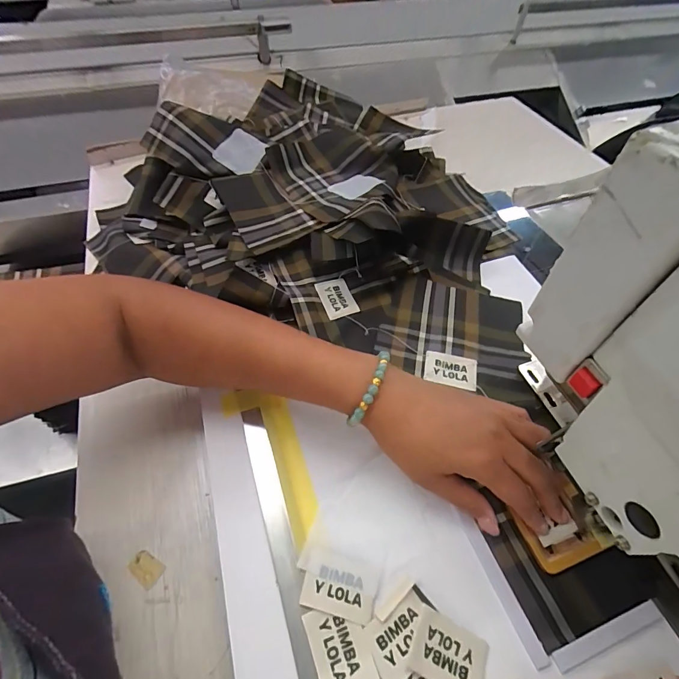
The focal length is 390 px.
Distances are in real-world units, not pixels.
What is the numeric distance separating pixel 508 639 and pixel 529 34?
4.896 ft

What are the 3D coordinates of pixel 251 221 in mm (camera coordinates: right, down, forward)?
(-101, -136, 445)

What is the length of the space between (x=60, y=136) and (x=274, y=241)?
72.6 centimetres

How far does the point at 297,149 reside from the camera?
0.527 metres

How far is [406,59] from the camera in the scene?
101.4 centimetres

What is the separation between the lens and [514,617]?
26.0 centimetres

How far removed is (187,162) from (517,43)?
3.899 ft

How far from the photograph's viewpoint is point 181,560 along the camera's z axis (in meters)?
0.294

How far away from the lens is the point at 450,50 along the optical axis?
1.056m

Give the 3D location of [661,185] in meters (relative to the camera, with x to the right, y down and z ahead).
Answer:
(0.122, -0.058, 0.147)

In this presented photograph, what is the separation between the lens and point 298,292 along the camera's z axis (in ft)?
1.307

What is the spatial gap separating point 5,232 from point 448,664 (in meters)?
0.930

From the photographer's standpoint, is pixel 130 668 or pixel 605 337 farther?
pixel 130 668

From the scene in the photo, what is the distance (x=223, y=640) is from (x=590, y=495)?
0.841ft

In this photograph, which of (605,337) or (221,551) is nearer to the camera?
(605,337)

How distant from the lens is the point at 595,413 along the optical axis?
203mm

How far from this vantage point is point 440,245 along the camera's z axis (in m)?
0.448

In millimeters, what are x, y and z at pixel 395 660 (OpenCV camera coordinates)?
(35, 199, 240)

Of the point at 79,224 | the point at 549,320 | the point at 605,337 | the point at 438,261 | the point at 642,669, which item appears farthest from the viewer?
the point at 79,224

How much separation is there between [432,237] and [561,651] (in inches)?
14.74

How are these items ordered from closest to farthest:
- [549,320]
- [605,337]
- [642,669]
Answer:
1. [605,337]
2. [549,320]
3. [642,669]

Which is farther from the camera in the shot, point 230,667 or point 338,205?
point 338,205

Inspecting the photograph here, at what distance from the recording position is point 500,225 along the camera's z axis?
0.509 meters
